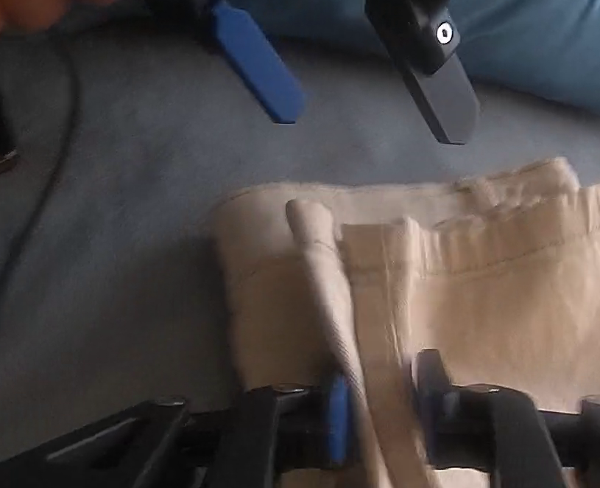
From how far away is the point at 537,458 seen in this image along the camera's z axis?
6.8cm

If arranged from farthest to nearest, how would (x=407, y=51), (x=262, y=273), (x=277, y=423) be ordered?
1. (x=262, y=273)
2. (x=407, y=51)
3. (x=277, y=423)

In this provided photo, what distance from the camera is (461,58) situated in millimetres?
317

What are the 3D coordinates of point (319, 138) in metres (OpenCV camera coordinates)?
(0.009, -0.052, 0.272)

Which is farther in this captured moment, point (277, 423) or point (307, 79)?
point (307, 79)

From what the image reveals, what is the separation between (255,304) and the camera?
171 millimetres

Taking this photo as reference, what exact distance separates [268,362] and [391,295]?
0.04 metres

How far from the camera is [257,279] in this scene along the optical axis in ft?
0.57

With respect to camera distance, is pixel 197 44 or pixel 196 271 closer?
pixel 196 271

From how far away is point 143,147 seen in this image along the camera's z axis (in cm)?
23.9

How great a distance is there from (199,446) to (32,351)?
0.364ft

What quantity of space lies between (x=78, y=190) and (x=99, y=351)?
0.07m

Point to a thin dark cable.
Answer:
(23,229)

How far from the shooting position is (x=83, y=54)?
27.1 centimetres

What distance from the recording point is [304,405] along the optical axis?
98mm

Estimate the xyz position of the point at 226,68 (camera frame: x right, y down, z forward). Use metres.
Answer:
(-0.043, -0.096, 0.292)

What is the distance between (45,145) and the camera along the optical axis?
22.5cm

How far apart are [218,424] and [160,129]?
0.621 feet
